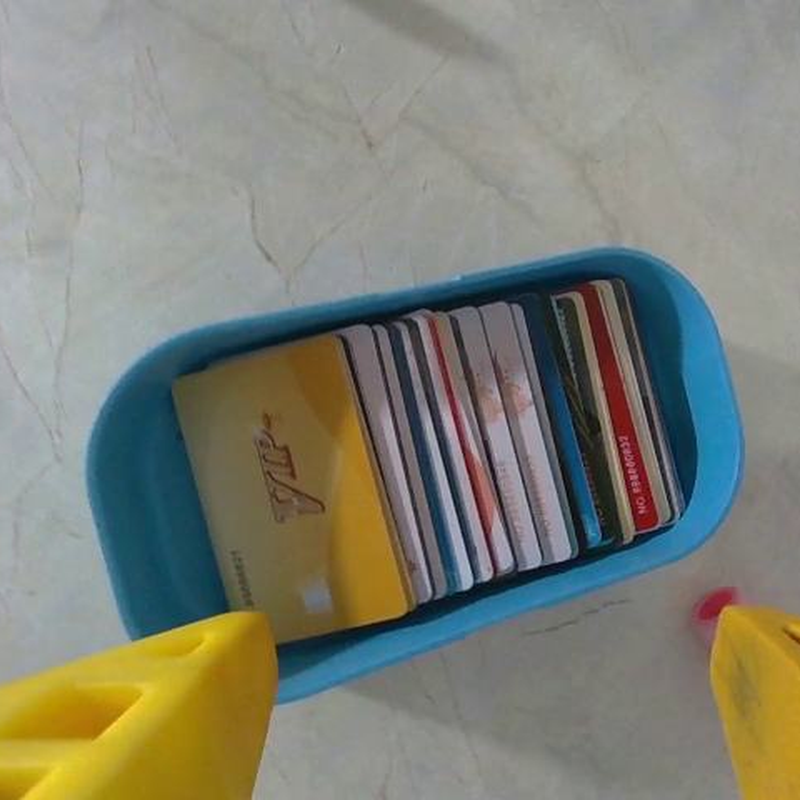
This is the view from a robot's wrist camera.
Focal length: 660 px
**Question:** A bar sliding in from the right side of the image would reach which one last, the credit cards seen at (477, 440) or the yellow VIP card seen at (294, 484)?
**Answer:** The yellow VIP card.

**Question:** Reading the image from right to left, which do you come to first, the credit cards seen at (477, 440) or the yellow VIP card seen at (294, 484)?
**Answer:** The credit cards.

